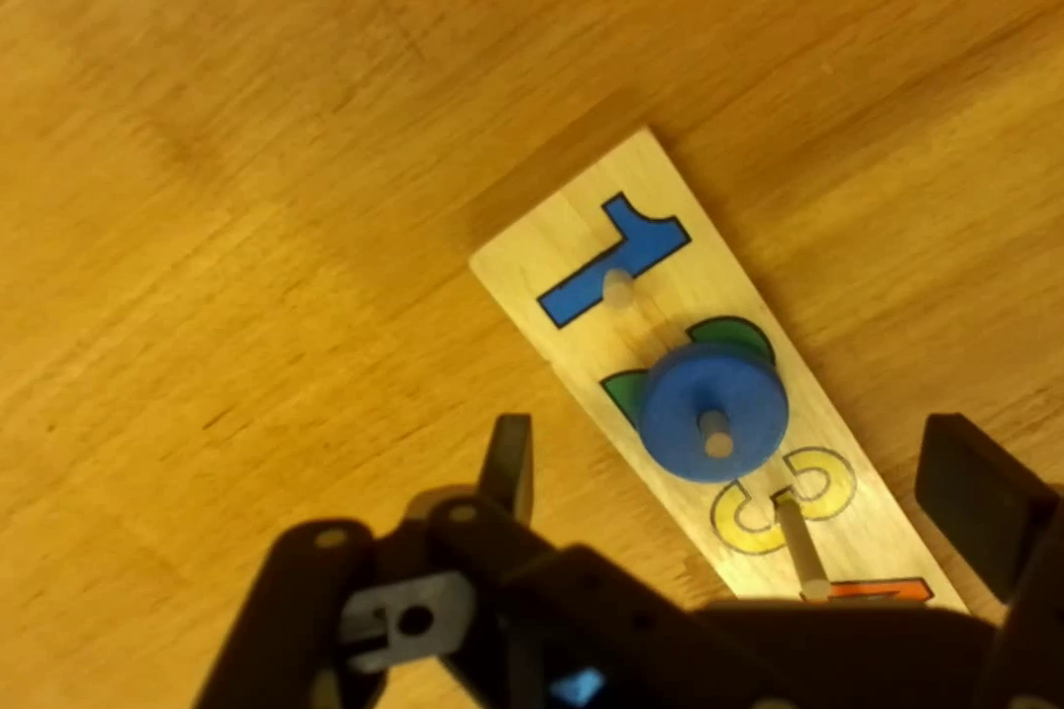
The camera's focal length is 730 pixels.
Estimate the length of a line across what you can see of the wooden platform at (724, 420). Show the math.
True span ≈ 5.4 cm
Endpoints: (639, 478), (806, 366)
Apparent span = √((806 − 639)² + (478 − 366)²) = 201 px
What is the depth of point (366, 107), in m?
0.171
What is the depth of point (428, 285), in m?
0.188
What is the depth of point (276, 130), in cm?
17.3
